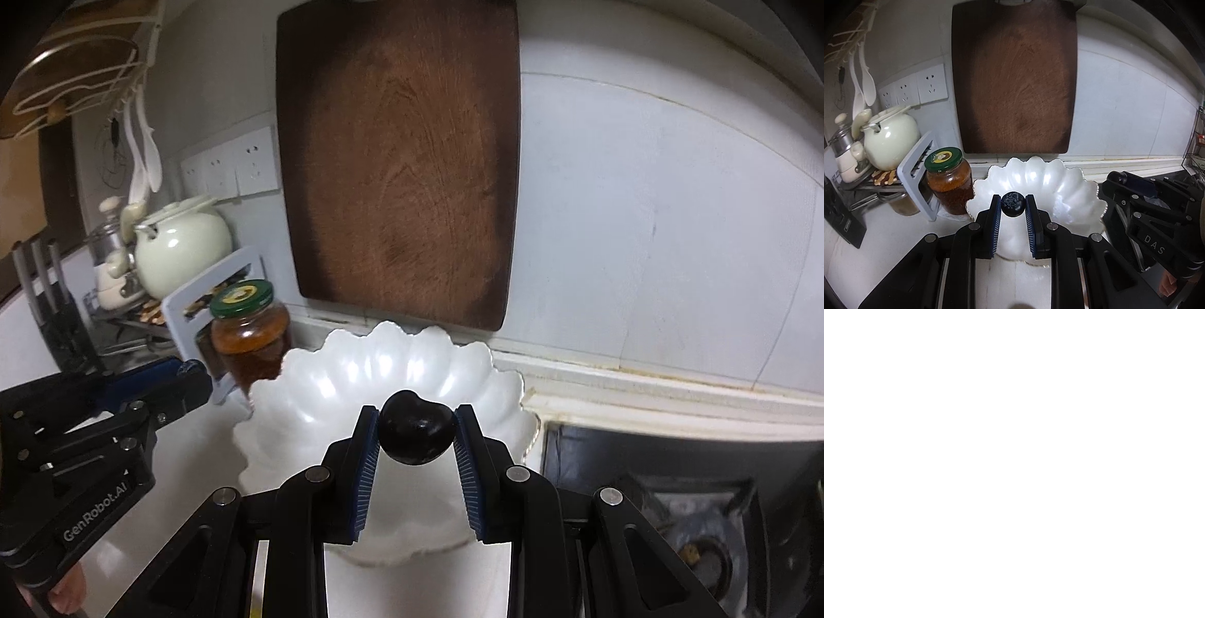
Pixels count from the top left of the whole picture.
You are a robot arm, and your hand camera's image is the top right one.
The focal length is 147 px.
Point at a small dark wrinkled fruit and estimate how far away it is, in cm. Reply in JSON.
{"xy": [1013, 204], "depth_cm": 11.3}
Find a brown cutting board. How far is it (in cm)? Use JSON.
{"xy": [1014, 78], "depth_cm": 26.4}
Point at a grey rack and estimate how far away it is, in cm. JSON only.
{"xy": [916, 176], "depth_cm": 24.6}
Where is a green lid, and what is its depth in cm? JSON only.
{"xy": [943, 159], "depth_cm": 26.0}
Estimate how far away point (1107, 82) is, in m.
0.274
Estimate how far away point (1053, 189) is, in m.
0.368
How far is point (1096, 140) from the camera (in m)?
0.371
